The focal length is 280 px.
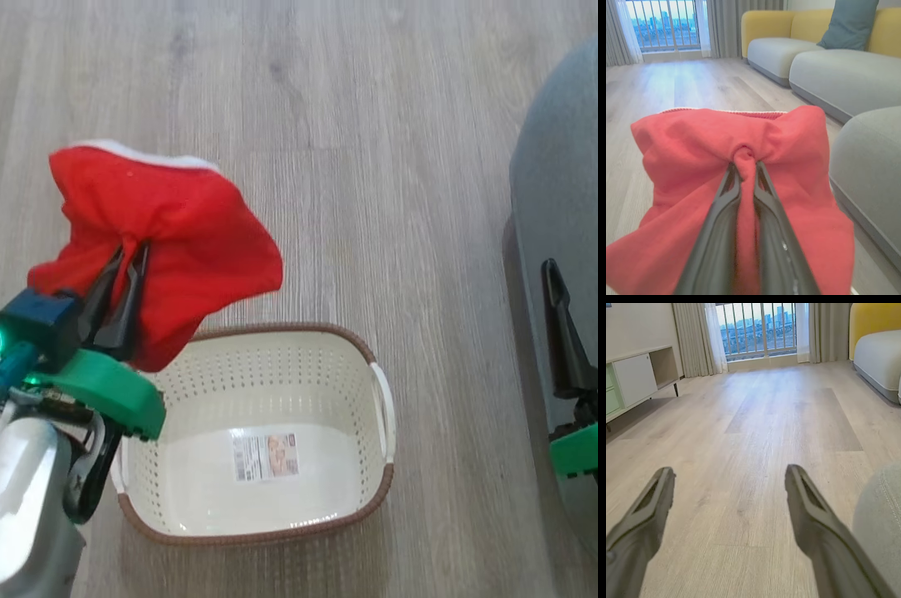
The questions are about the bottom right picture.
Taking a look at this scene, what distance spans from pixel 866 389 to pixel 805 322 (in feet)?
5.931

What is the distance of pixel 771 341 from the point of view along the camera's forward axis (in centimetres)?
373.0

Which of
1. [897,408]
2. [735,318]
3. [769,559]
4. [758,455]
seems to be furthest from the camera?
[735,318]

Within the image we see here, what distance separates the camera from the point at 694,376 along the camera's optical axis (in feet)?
12.268

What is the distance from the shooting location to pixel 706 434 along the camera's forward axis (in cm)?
168.0

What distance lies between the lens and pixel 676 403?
2.474 m

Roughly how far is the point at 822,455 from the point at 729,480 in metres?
0.433

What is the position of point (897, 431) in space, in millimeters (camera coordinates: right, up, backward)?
(692, 93, -1413)

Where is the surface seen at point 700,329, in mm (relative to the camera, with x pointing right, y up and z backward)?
(-694, 1585, -3473)

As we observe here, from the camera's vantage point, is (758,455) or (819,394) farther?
(819,394)

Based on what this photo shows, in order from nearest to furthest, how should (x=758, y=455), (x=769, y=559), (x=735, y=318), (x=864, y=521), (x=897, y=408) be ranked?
(x=864, y=521) < (x=769, y=559) < (x=758, y=455) < (x=897, y=408) < (x=735, y=318)

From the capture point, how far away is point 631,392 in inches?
73.90

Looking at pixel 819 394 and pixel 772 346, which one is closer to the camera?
pixel 819 394

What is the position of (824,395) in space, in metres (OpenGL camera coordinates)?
(0.530, 0.417, -2.134)

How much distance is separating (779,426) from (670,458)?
65.2 cm

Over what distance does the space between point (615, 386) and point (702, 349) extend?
2.088 m

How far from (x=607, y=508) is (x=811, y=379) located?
2184 mm

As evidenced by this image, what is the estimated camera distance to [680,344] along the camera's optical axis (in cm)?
355.6

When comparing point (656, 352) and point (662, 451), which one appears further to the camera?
point (656, 352)

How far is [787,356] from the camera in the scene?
11.909 ft

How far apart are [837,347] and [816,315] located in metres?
0.465

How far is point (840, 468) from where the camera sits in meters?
1.174

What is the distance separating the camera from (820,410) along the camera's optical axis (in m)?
1.831
